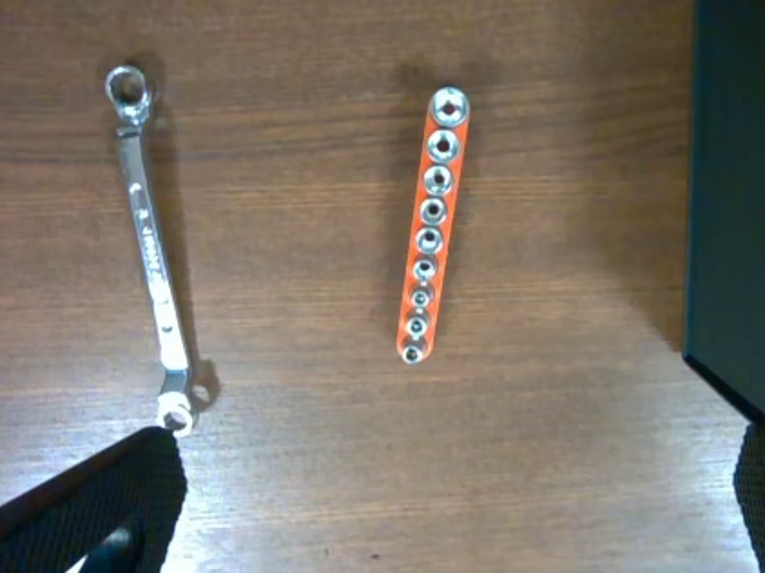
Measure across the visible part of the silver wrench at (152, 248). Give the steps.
Actual size: about 17.1 cm
Endpoints: (124, 65), (181, 436)
Size in the image = sqrt((181 - 124)^2 + (436 - 65)^2) = 375 px
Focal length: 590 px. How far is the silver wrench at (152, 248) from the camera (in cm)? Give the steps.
Depth = focal length * actual size / size in the image = 590 * 17.1 / 375 = 26.9 cm
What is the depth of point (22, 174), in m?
0.26
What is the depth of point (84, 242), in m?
0.27
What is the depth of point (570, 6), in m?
0.25
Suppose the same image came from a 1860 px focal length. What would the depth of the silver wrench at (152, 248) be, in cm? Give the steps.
Depth = focal length * actual size / size in the image = 1860 * 17.1 / 375 = 84.8 cm
